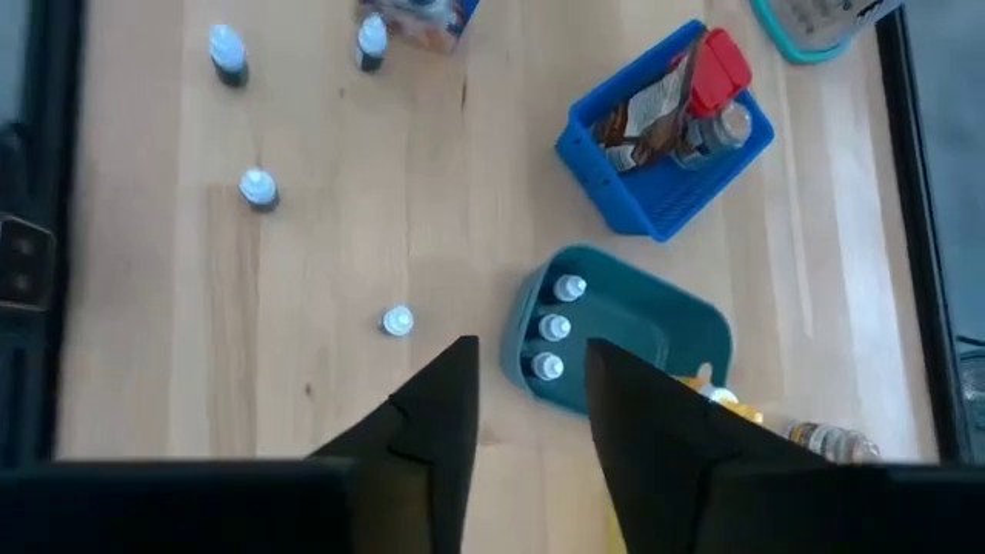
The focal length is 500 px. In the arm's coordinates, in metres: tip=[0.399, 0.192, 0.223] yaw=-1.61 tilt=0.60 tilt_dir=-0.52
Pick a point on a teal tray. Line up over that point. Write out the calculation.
Teal tray: at (634, 310)
Going straight down, the gripper lands at: (398, 358)
Error right in the image ≈ 0.176 m
Error up in the image ≈ 0.037 m
Image right, in the arm's axes = (cos(yaw), sin(yaw)) = (cos(-1.61), sin(-1.61)) = (-0.039, -0.999)
Image up, in the arm's axes = (-sin(yaw), cos(yaw)) = (0.999, -0.039)
Move = error right × image right + error up × image up = 0.176 × (-0.039, -0.999) + 0.037 × (0.999, -0.039) = (0.030, -0.177) m
Target = tip + move = (0.399, 0.192) + (0.030, -0.177) = (0.429, 0.015) m
Length of the move = √(0.030² + (-0.177)²) = 0.180 m
Lined up before moving (within 0.02 m)? 0.180 ≥ 0.02, so no
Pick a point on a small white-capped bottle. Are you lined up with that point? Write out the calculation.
Small white-capped bottle: at (371, 39)
Going straight down, the gripper lands at: (398, 358)
Error right in the image ≈ -0.030 m
Error up in the image ≈ 0.200 m
Image right, in the arm's axes = (cos(yaw), sin(yaw)) = (cos(-1.61), sin(-1.61)) = (-0.039, -0.999)
Image up, in the arm's axes = (-sin(yaw), cos(yaw)) = (0.999, -0.039)
Move = error right × image right + error up × image up = -0.030 × (-0.039, -0.999) + 0.200 × (0.999, -0.039) = (0.201, 0.022) m
Target = tip + move = (0.399, 0.192) + (0.201, 0.022) = (0.600, 0.214) m
Length of the move = √(0.201² + 0.022²) = 0.202 m
Lined up (within 0.02 m)? 0.202 ≥ 0.02, so no
